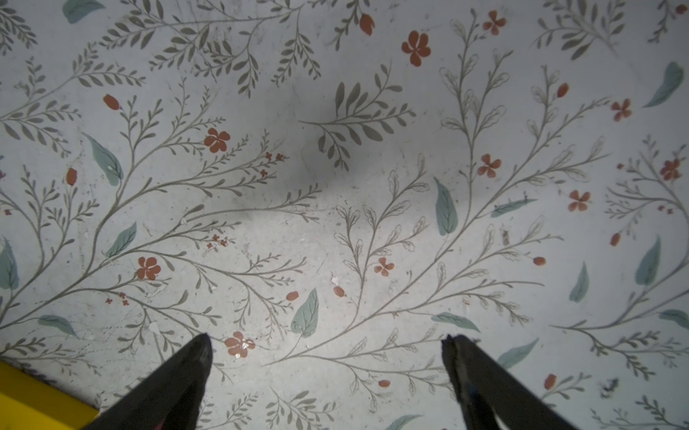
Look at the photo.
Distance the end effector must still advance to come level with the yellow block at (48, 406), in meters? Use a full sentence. The yellow block at (48, 406) lies ahead of the gripper tips, along the gripper axis, by 0.022 m.
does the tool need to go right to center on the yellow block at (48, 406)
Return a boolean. false
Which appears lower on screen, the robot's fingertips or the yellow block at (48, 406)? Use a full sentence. In the image, the yellow block at (48, 406) appears lower than the robot's fingertips.
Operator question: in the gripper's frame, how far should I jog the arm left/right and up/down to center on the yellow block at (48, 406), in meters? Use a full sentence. Aligning the claw with the yellow block at (48, 406) in the tool frame takes 0.184 m left and 0.087 m down.
